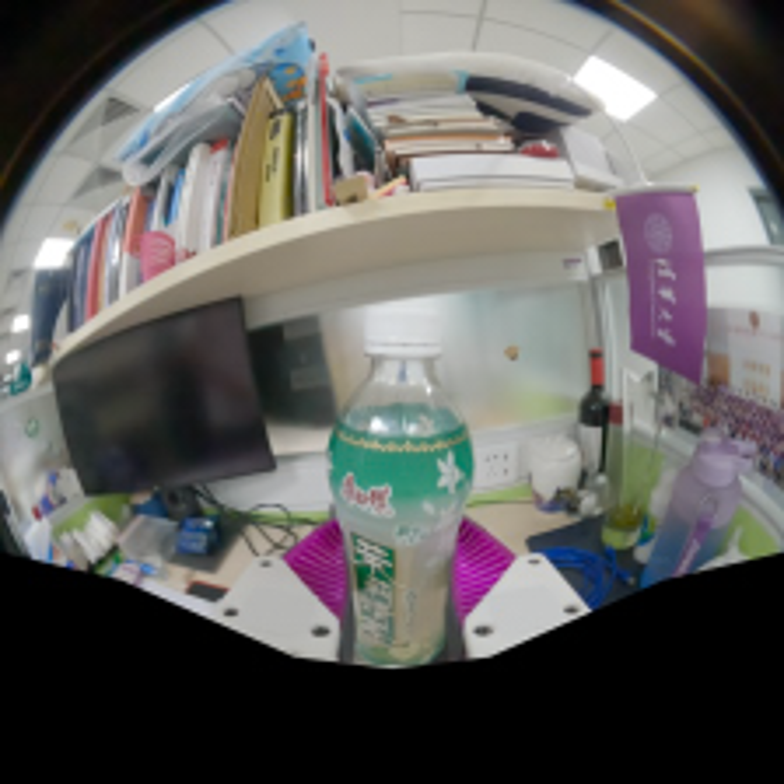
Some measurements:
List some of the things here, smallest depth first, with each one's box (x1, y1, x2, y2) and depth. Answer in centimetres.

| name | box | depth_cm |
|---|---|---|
| book | [410, 154, 574, 189] | 24.3 |
| book | [175, 144, 210, 262] | 29.3 |
| book | [259, 112, 294, 228] | 31.4 |
| blue cable | [542, 546, 634, 609] | 31.6 |
| white jar | [528, 434, 581, 511] | 43.8 |
| dark wine bottle | [578, 350, 609, 480] | 46.0 |
| white power socket | [472, 441, 518, 490] | 54.1 |

